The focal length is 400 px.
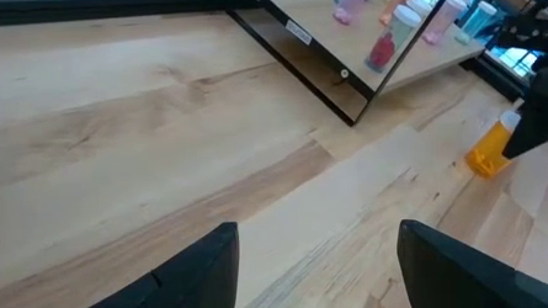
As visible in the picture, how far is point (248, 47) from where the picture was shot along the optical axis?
0.43 metres

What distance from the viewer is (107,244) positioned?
21.7 cm

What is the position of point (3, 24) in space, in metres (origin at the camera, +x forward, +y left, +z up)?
(0.300, 0.200, 0.096)

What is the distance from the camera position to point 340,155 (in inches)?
14.18

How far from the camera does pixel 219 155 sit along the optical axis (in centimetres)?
29.9

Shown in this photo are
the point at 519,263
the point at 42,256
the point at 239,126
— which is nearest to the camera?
the point at 42,256

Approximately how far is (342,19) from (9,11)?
319mm

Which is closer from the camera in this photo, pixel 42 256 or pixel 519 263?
pixel 42 256

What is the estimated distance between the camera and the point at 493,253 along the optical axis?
35.3 cm

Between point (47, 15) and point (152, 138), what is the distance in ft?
0.46

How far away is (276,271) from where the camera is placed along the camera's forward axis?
0.815 feet

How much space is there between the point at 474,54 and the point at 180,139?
0.54 m

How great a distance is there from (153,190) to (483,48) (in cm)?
63.8

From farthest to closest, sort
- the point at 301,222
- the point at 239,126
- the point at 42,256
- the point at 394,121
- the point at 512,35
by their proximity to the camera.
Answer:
the point at 394,121, the point at 512,35, the point at 239,126, the point at 301,222, the point at 42,256

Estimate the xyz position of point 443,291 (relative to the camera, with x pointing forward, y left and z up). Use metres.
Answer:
(0.080, -0.035, -0.028)

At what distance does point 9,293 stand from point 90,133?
0.373 feet

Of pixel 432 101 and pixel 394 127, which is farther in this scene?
pixel 432 101

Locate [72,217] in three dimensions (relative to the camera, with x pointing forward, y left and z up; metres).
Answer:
(0.220, 0.112, -0.035)

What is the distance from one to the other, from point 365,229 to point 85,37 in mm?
272

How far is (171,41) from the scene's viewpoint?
0.38 metres

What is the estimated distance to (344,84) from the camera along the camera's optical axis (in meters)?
0.46

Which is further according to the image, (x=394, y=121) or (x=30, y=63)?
(x=394, y=121)

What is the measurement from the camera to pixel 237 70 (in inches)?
15.22
